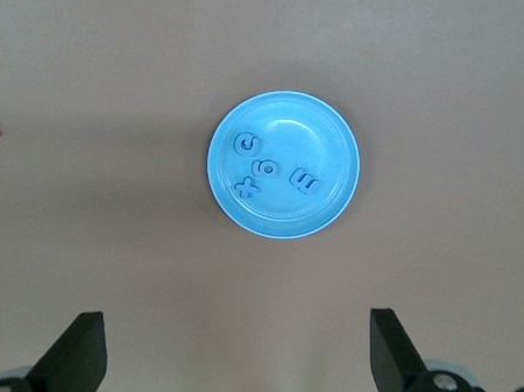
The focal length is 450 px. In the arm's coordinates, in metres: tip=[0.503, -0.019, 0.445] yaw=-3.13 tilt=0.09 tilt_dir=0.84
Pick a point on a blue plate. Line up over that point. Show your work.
Blue plate: at (283, 157)
Spot straight below the gripper: (274, 139)
Gap right in the picture ≈ 0.012 m
Gap up in the picture ≈ -0.025 m
Picture right, in the arm's axes = (cos(yaw), sin(yaw)) = (cos(-3.13), sin(-3.13)) = (-1.000, -0.012)
Picture up, in the arm's axes = (-sin(yaw), cos(yaw)) = (0.012, -1.000)
Move = gap right × picture right + gap up × picture up = 0.012 × (-1.000, -0.012) + (-0.025) × (0.012, -1.000) = (-0.012, 0.025) m
Goal = tip + move = (0.503, -0.019) + (-0.012, 0.025) = (0.491, 0.006) m
Length of the move = √((-0.012)² + 0.025²) = 0.028 m
Lined up already (within 0.02 m)? 0.028 ≥ 0.02, so no
